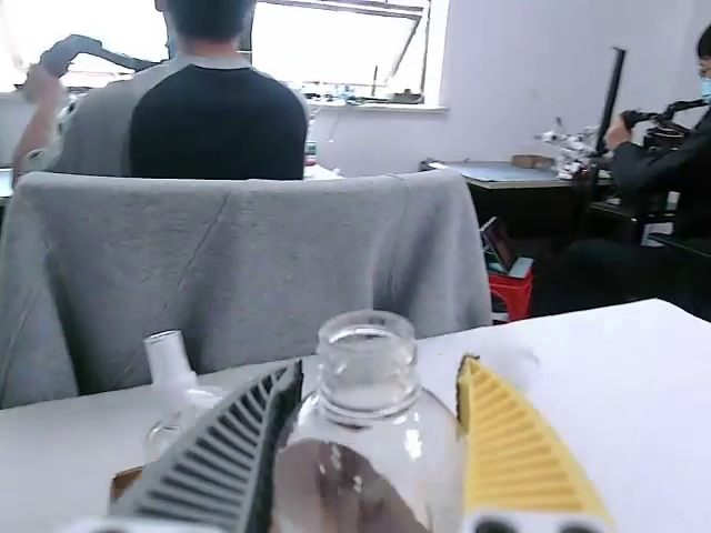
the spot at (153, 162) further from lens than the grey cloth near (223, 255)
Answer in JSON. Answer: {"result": true}
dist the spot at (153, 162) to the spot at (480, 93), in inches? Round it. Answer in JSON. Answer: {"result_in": 78}
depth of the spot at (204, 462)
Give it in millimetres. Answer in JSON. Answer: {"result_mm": 85}
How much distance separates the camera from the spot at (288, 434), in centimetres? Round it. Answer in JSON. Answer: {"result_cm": 10}
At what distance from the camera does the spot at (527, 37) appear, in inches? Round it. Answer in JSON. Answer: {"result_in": 93}
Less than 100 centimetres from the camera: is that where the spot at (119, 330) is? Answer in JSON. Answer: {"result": true}
